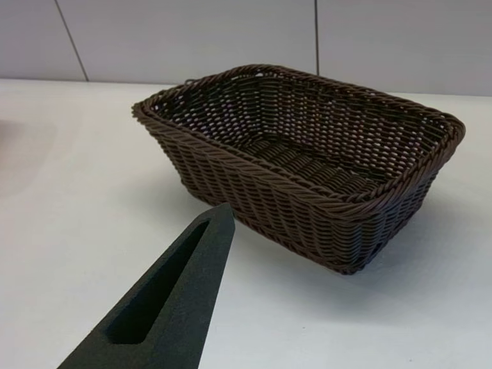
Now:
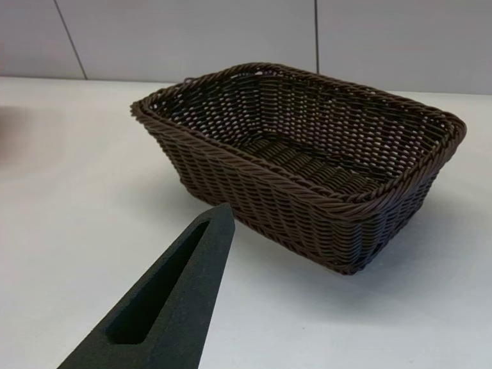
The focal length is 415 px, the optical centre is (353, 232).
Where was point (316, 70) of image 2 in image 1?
[316, 72]
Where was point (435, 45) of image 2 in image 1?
[434, 47]
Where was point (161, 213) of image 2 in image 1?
[161, 214]
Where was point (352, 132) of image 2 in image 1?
[351, 133]
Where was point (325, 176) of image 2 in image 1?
[325, 177]
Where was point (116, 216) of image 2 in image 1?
[117, 217]
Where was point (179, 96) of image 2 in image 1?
[179, 97]
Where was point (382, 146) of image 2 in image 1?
[382, 147]
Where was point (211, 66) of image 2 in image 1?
[212, 67]
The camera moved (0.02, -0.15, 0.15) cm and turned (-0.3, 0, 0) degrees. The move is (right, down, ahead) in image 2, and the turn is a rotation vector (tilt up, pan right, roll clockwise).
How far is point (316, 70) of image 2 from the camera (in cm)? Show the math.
Same point in image 1: (316, 72)
Lens distortion: small
Without the rotation = (316, 72) rotated by (0.3, 0, 0) degrees = (316, 69)
Parallax in y = 69 - 70 = -1 px, too small to triangulate
Estimated depth ≈ 70.0 cm
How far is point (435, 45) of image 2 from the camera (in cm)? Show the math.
Same point in image 1: (434, 47)
Lens distortion: small
Without the rotation = (434, 47) rotated by (0.3, 0, 0) degrees = (434, 44)
Parallax in x = 434 - 435 = -1 px, too small to triangulate
Estimated depth ≈ 66.2 cm
